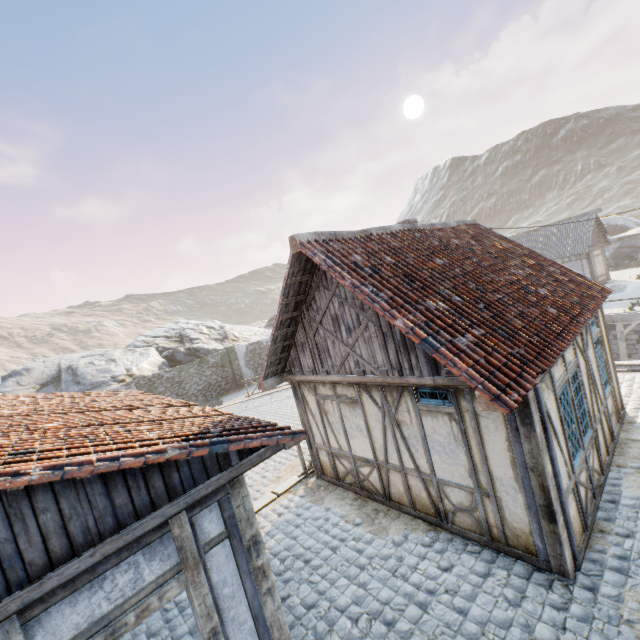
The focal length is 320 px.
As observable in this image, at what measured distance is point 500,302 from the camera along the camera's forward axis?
6027 mm

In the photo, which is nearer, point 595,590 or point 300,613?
point 595,590

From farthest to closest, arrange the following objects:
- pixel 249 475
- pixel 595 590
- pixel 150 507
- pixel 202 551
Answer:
1. pixel 249 475
2. pixel 595 590
3. pixel 202 551
4. pixel 150 507

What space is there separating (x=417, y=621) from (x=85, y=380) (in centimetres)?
2266

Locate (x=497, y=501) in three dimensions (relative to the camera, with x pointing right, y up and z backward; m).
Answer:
(2.85, -2.92, -5.14)

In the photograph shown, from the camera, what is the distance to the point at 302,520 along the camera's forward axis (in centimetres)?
739

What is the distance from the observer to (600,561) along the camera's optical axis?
4.73 metres

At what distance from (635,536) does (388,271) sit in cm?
566

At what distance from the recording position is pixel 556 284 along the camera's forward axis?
7801 mm

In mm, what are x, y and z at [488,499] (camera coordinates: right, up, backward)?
(2767, -2947, -5254)

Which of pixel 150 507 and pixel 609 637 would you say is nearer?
pixel 150 507

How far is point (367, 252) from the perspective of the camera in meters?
6.38

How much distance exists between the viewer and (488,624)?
4.30m

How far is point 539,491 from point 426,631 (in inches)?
98.4

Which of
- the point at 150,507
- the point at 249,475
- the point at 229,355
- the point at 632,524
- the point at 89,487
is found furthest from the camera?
the point at 229,355

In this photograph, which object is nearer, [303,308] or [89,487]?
[89,487]

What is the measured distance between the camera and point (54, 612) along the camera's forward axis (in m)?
2.79

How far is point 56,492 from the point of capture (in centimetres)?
286

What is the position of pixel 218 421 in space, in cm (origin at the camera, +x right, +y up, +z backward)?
(-164, -164, -516)

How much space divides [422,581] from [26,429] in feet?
20.9

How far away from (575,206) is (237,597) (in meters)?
102

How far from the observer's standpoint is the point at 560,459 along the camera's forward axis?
4844 mm

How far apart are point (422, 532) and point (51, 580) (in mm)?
5753
